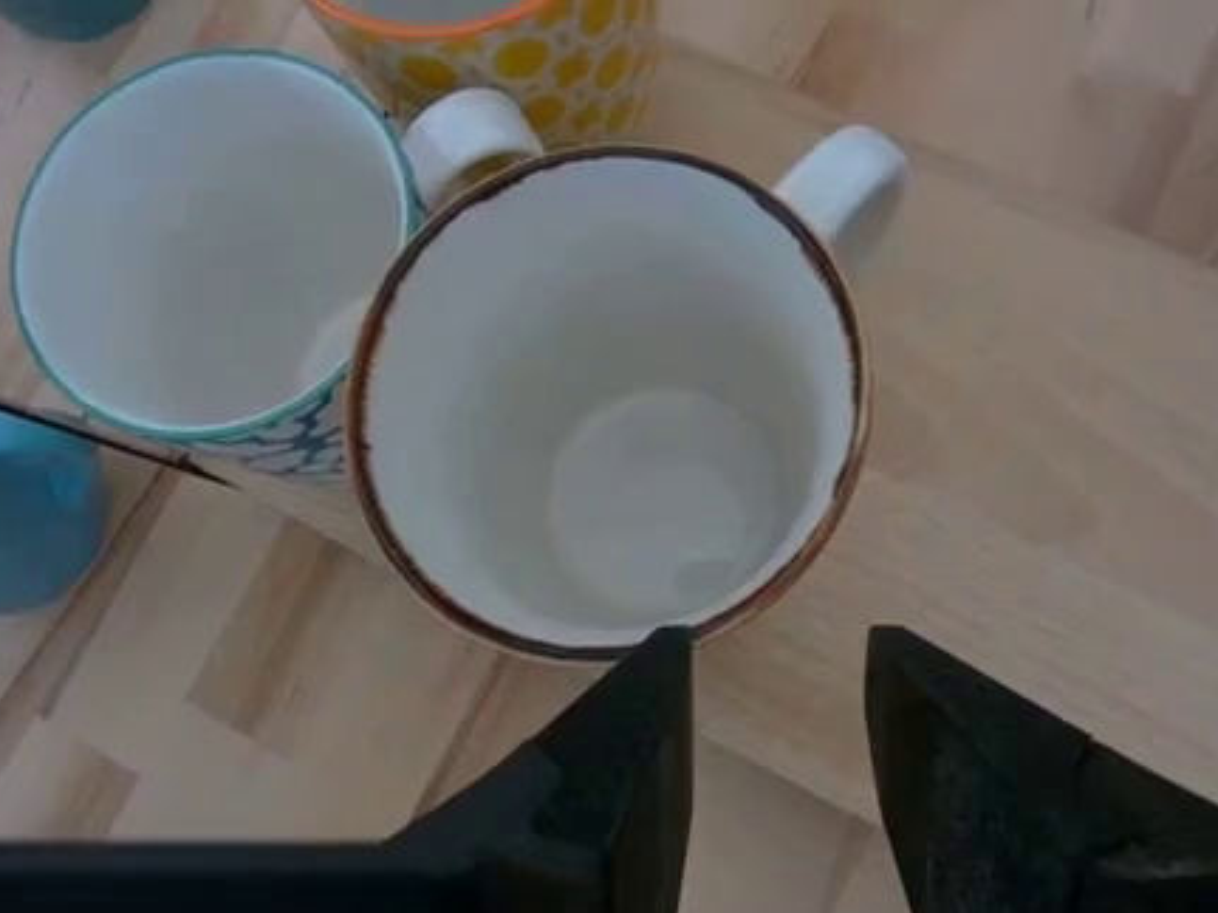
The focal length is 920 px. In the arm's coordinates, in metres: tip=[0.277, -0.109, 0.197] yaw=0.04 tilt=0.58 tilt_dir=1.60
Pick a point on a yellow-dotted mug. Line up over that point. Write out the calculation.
Yellow-dotted mug: pixel (490, 40)
Going straight down, the gripper lands at: (742, 708)
Gap right in the picture ≈ -0.056 m
Gap up in the picture ≈ 0.133 m
Picture right, in the arm's axes = (cos(yaw), sin(yaw)) = (cos(0.04), sin(0.04)) = (0.999, 0.040)
Picture up, in the arm's axes = (-sin(yaw), cos(yaw)) = (-0.040, 0.999)
Move = gap right × picture right + gap up × picture up = -0.056 × (0.999, 0.040) + 0.133 × (-0.040, 0.999) = (-0.061, 0.131) m
Target = tip + move = (0.277, -0.109) + (-0.061, 0.131) = (0.216, 0.022) m
Distance to move = √((-0.061)² + 0.131²) = 0.145 m
Lined up to begin with (within 0.02 m)? 0.145 ≥ 0.02, so no
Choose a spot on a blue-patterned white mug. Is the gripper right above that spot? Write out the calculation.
Blue-patterned white mug: pixel (207, 252)
Going straight down, the gripper lands at: (742, 708)
Gap right in the picture ≈ -0.134 m
Gap up in the picture ≈ 0.108 m
Picture right, in the arm's axes = (cos(yaw), sin(yaw)) = (cos(0.04), sin(0.04)) = (0.999, 0.040)
Picture up, in the arm's axes = (-sin(yaw), cos(yaw)) = (-0.040, 0.999)
Move = gap right × picture right + gap up × picture up = -0.134 × (0.999, 0.040) + 0.108 × (-0.040, 0.999) = (-0.138, 0.103) m
Target = tip + move = (0.277, -0.109) + (-0.138, 0.103) = (0.139, -0.006) m
Distance to move = √((-0.138)² + 0.103²) = 0.172 m
Lined up (within 0.02 m)? 0.172 ≥ 0.02, so no
